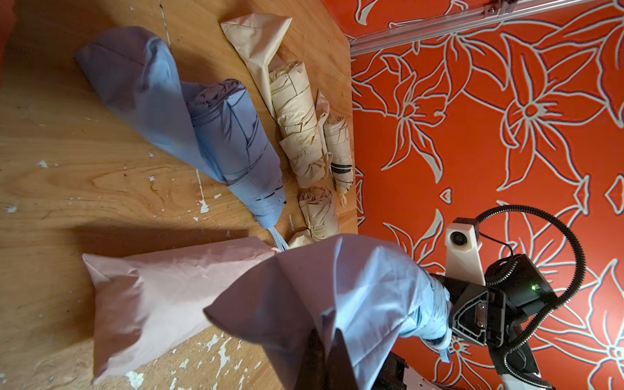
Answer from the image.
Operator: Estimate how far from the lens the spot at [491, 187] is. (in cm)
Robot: 66.9 cm
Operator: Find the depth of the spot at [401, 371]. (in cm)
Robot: 52.8 cm
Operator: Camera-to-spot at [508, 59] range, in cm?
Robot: 62.8 cm
